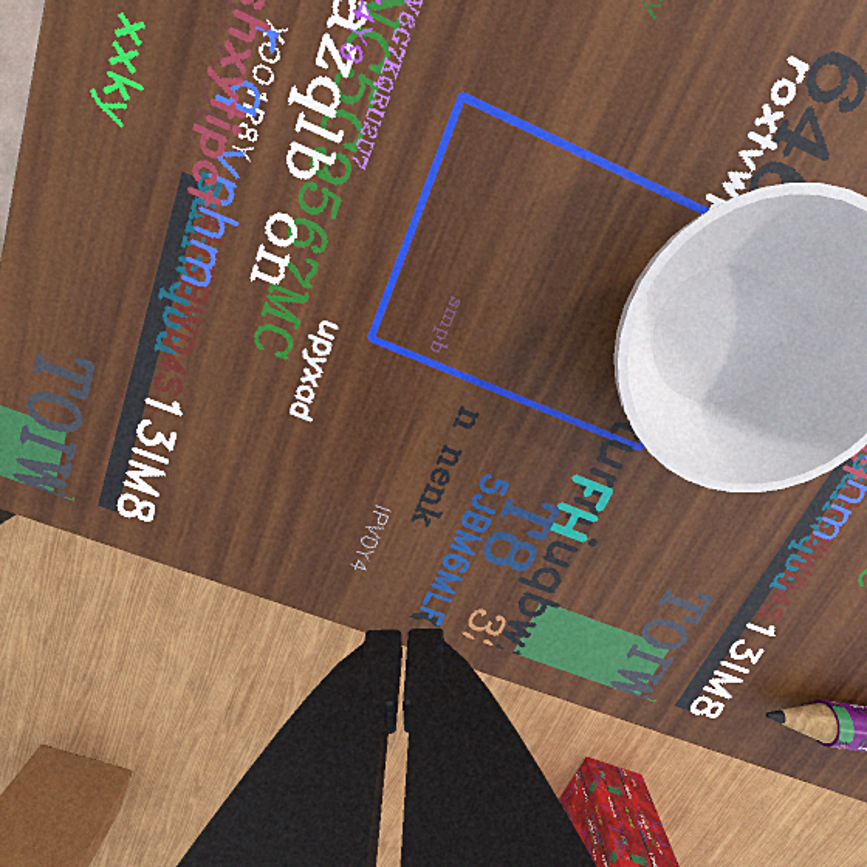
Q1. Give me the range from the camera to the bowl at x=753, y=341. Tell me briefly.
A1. The range from the camera to the bowl at x=753, y=341 is 199 mm.

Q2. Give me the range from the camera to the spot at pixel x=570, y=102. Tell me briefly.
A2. The range from the camera to the spot at pixel x=570, y=102 is 179 mm.

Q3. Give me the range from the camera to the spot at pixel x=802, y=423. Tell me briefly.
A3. The range from the camera to the spot at pixel x=802, y=423 is 193 mm.

